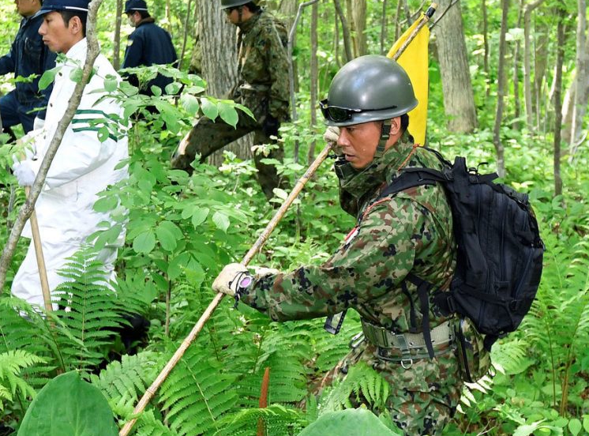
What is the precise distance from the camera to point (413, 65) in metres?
4.04

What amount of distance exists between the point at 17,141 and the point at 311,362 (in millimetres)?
2273

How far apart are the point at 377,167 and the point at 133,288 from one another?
5.97ft

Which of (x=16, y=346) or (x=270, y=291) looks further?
(x=16, y=346)

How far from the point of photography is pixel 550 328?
4.99 metres

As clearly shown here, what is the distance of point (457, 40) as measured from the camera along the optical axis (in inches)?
470

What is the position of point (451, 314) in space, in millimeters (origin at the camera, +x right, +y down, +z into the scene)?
(655, 405, 3398)

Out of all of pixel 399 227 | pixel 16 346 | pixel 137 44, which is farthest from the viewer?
pixel 137 44

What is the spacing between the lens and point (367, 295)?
316 centimetres

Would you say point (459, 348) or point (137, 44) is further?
point (137, 44)

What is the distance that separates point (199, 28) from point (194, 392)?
233 inches

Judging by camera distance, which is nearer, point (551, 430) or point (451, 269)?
point (451, 269)

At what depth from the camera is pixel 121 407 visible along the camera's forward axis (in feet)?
10.9

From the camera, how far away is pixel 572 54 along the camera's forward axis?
1474 centimetres

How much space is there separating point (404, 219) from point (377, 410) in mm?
1034

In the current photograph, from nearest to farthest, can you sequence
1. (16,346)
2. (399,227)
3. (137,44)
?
1. (399,227)
2. (16,346)
3. (137,44)

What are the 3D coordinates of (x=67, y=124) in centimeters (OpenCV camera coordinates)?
(-111, -46, 392)

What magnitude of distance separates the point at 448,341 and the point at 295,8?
9.22m

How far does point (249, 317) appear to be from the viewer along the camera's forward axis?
14.3ft

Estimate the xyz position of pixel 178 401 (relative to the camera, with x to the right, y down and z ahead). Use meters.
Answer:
(-0.58, 0.93, 4.03)

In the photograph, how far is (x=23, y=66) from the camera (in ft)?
24.0

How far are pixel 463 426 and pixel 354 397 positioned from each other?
4.21 ft

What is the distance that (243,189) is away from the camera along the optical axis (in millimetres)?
7168
